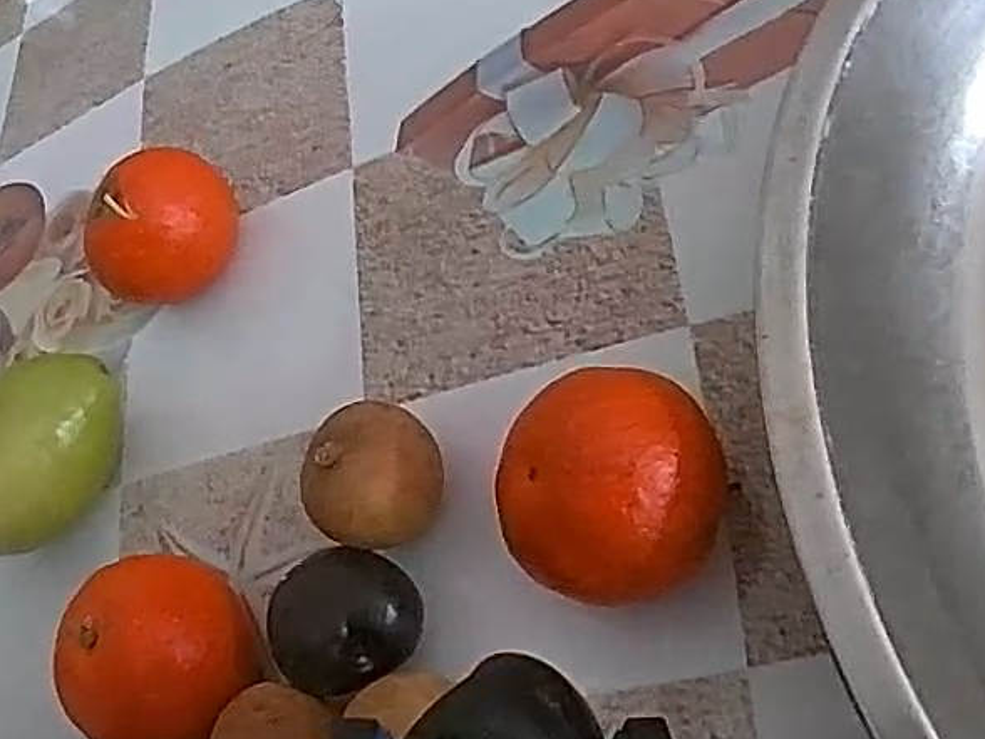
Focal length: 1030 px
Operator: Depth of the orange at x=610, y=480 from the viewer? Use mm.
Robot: 145
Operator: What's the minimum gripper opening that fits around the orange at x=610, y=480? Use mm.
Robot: 35
